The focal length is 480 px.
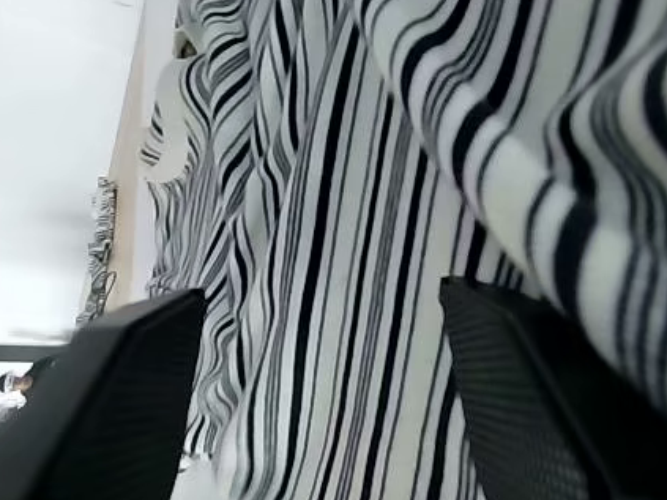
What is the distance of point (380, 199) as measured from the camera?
148 mm

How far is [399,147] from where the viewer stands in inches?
5.69

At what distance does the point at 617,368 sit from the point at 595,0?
0.252 ft

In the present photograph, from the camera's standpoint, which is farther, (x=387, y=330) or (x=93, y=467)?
(x=387, y=330)

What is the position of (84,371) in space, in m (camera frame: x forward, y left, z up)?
(0.059, 0.033, -0.016)

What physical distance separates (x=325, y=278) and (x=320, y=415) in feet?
0.151

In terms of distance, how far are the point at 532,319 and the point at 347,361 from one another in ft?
0.271

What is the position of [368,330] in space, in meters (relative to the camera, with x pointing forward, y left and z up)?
(0.145, -0.010, -0.025)

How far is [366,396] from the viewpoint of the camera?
142 mm

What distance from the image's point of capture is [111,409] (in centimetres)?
5.8

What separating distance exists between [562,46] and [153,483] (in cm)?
11.8

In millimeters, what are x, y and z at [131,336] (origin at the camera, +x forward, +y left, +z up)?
(65, 29, -12)

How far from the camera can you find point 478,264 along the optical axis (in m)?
0.120

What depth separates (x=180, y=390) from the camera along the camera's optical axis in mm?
80

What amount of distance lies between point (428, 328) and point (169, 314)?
0.074 metres

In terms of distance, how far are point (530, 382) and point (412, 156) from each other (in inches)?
3.41

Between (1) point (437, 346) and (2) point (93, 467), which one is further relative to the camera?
(1) point (437, 346)

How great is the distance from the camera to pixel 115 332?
65 mm

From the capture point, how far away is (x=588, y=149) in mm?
99

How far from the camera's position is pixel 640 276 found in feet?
0.265
